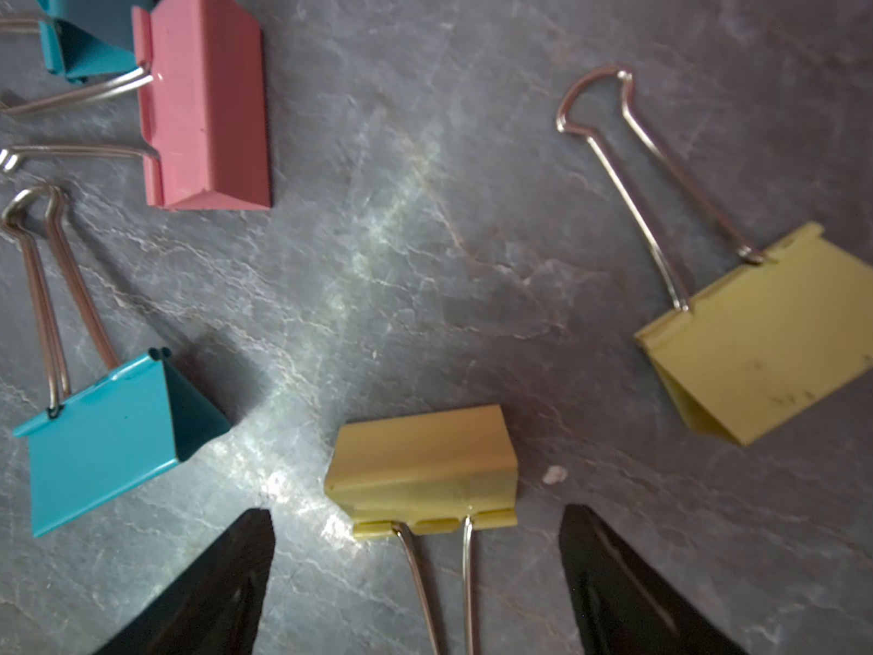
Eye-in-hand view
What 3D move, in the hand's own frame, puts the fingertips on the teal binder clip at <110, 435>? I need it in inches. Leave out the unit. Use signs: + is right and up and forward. (-3.5, +0.5, +0.7)
